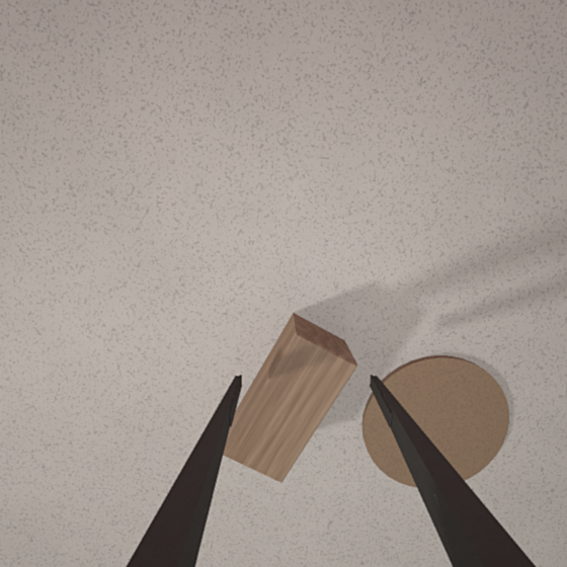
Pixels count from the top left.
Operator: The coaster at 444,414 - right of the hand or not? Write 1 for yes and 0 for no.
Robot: 1
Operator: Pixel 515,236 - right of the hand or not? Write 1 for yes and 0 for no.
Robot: 1
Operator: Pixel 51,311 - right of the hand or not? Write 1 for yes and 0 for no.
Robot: 0
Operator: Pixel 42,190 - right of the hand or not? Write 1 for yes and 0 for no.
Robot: 0
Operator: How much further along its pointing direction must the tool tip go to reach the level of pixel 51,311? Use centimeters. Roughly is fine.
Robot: Around 3 cm forward.
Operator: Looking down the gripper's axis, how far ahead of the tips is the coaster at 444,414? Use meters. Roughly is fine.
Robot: Roughly 0.03 m.
